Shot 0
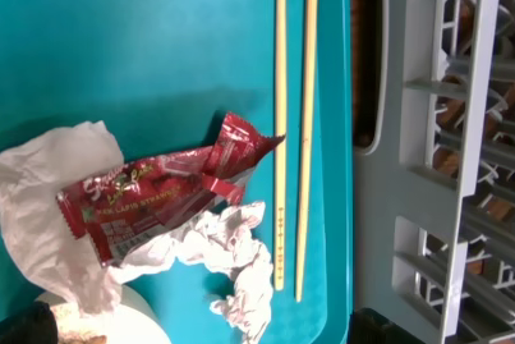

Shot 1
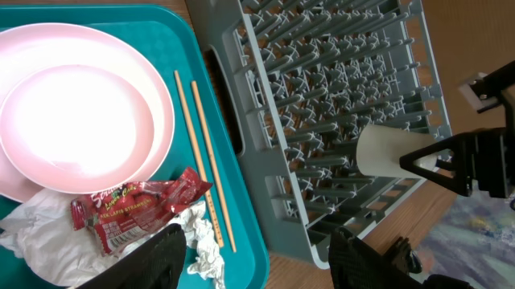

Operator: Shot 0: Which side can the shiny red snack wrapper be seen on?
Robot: Left.
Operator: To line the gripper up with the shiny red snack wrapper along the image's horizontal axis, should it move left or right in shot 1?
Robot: Left.
